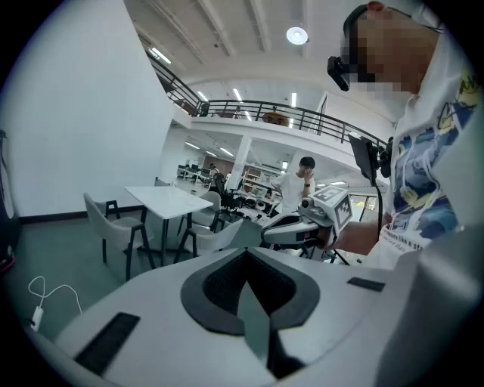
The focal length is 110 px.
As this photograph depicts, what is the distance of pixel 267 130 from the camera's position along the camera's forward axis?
2.984 m

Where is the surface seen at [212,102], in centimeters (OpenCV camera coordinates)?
(-126.2, -380.0, 393.7)

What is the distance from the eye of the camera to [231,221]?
303.8cm

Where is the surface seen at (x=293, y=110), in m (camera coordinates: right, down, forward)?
(1.784, -2.933, 3.330)

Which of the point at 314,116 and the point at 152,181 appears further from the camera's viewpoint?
the point at 314,116

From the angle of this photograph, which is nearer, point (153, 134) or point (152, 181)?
point (153, 134)

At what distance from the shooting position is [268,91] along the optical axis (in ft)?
14.957

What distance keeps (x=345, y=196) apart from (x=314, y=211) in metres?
0.066

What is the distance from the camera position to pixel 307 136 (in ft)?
8.585

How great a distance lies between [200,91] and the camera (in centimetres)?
555.7

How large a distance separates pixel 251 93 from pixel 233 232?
289.32 inches

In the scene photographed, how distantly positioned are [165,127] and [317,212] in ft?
8.631

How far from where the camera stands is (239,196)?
3.494 metres

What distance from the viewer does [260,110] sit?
3607 millimetres

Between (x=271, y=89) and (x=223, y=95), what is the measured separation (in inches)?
119.63

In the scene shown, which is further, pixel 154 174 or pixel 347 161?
pixel 347 161

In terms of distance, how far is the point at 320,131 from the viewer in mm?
2811
